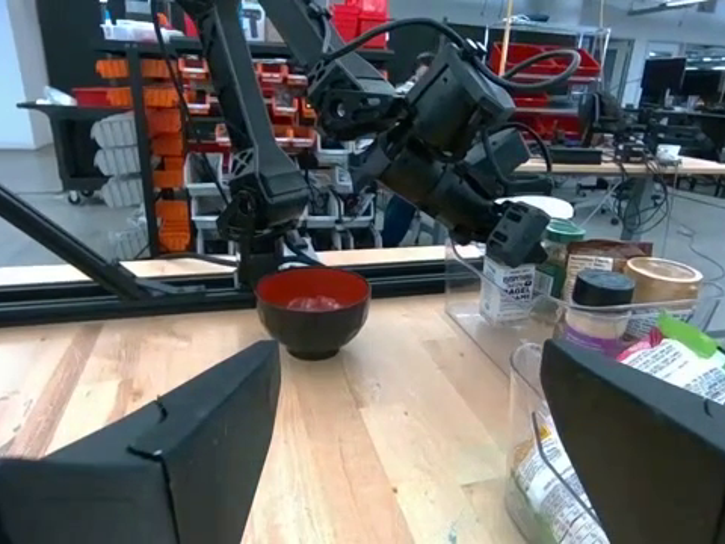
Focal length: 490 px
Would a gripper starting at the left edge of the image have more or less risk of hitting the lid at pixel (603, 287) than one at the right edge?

Less

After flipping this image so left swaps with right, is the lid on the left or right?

Left

